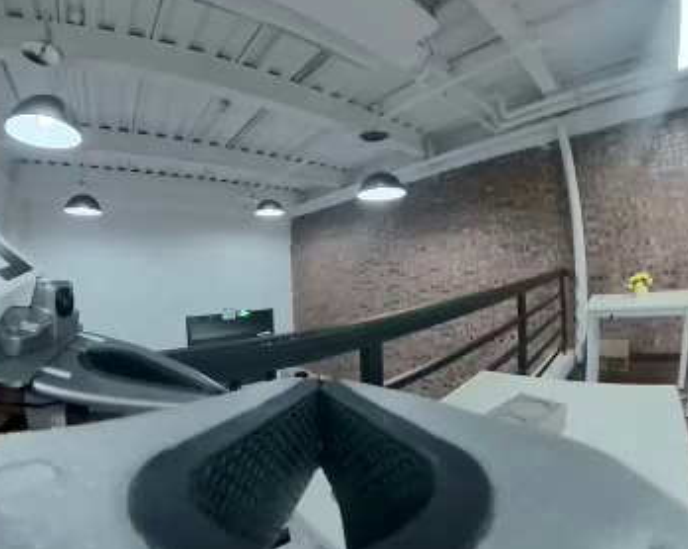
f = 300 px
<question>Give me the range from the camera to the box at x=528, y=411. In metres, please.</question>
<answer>about 0.530 metres</answer>
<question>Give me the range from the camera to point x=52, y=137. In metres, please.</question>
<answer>about 1.217 metres</answer>
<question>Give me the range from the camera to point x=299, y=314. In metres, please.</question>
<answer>about 6.187 metres</answer>
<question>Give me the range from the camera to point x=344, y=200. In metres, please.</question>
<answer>about 5.158 metres</answer>
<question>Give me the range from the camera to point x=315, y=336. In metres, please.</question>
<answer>about 0.717 metres</answer>
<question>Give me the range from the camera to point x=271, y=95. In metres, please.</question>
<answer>about 2.272 metres</answer>
